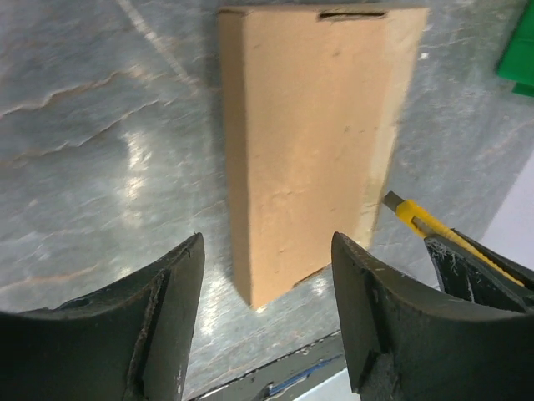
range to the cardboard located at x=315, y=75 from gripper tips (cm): 9.4
